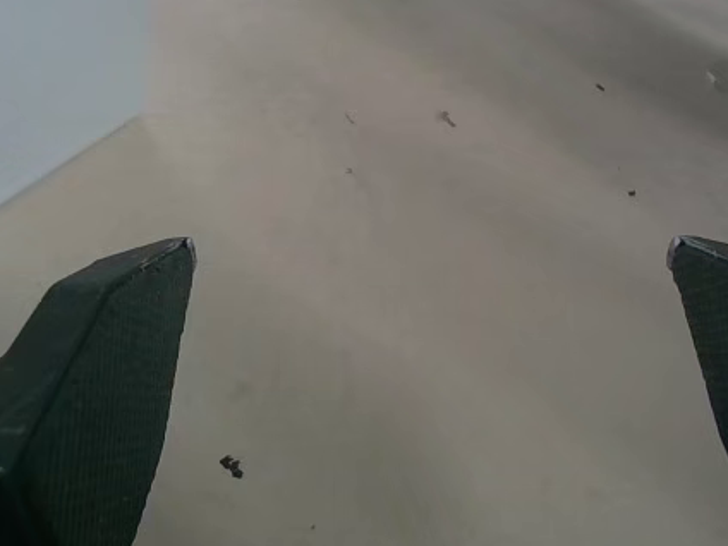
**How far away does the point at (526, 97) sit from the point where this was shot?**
Close to 23.7 cm.

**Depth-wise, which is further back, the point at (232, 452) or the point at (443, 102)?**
the point at (443, 102)

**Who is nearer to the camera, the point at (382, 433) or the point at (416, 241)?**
It looks like the point at (382, 433) is nearer.

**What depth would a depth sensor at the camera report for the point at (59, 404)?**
The depth is 6.3 cm.

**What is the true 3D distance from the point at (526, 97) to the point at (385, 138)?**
Somewhere around 6.4 cm.

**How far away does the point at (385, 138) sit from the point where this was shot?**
20.4 cm.

